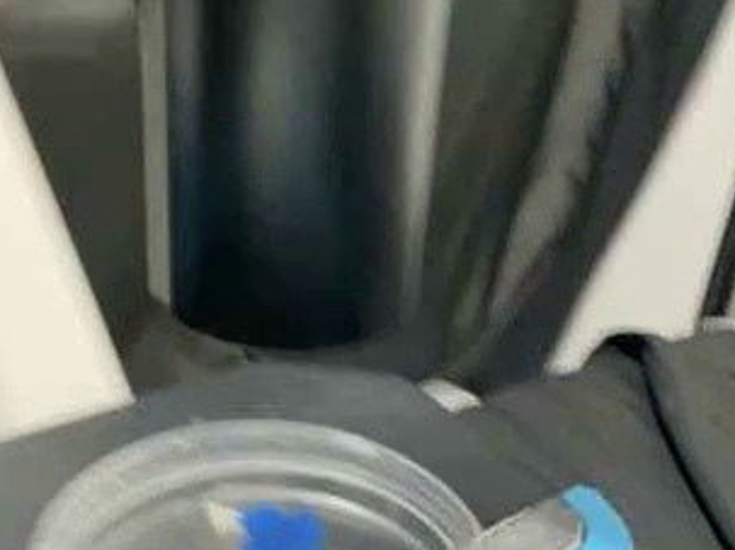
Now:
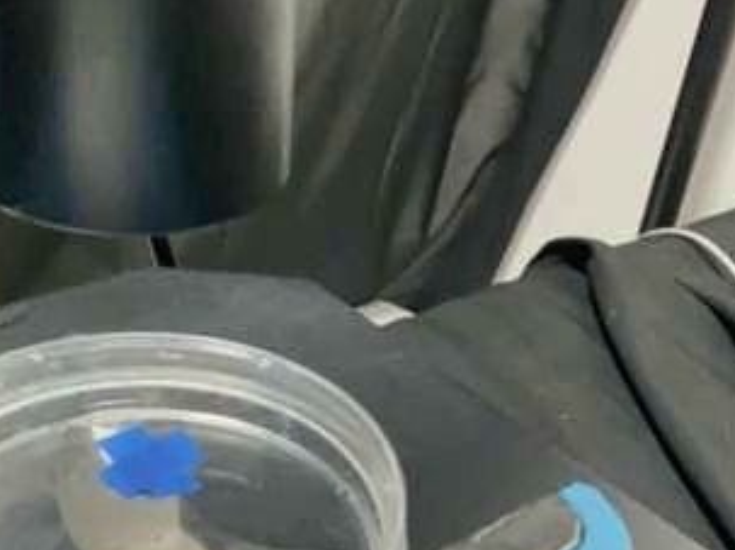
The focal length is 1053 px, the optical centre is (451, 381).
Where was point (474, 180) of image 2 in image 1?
[533, 268]
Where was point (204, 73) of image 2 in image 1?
[359, 235]
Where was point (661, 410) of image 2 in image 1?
[713, 497]
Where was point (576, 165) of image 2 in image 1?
[631, 255]
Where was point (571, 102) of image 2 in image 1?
[628, 195]
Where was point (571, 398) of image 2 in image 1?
[626, 483]
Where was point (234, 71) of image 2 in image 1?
[380, 232]
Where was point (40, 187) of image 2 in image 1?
[227, 320]
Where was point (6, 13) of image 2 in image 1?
[214, 191]
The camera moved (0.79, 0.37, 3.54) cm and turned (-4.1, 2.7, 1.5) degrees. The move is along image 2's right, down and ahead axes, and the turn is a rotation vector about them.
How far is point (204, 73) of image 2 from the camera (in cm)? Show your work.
In image 1: (359, 235)
Lens distortion: small
Without the rotation = (359, 235) rotated by (4.1, -2.7, -1.5) degrees = (302, 159)
Shift in x = 302 − 204 = 98 px
Pixels from centre = 302 − 451 = -149 px
Depth = (focal length × move right − pixels from centre × move ahead) / shift = (1053 × 0.79 − (-149) × 3.54) / 98 = (831.87 − (-527.46)) / 98 = 1359.33 / 98 = 13.9 cm
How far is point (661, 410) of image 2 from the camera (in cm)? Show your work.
In image 1: (713, 497)
Lens distortion: small
Without the rotation = (713, 497) rotated by (4.1, -2.7, -1.5) degrees = (662, 414)
Shift in y = 414 − 410 = 4 px, too small to triangulate
Depth by eye ≈ 67.5 cm
